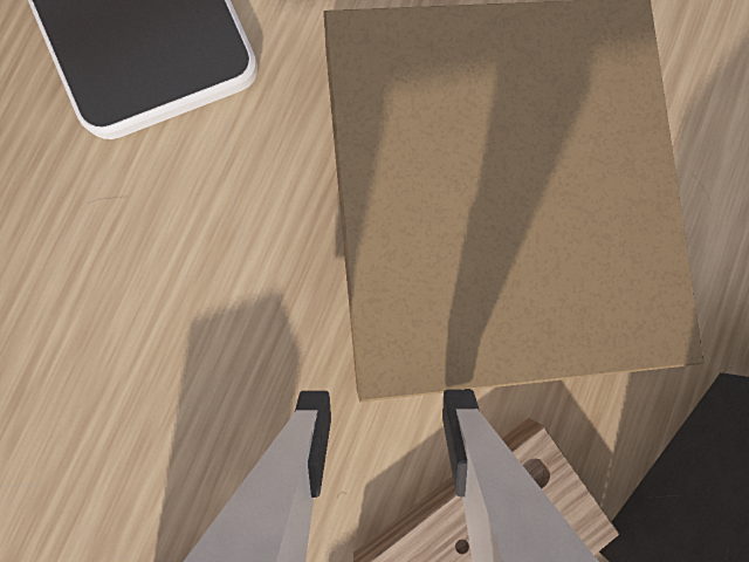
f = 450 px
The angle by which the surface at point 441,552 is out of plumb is 90 degrees.
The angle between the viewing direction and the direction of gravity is 6 degrees.
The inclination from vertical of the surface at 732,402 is 0 degrees.
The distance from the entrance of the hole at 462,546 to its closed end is 0.3 centimeters.
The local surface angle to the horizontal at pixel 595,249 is 0 degrees.
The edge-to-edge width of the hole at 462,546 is 0.5 centimeters.
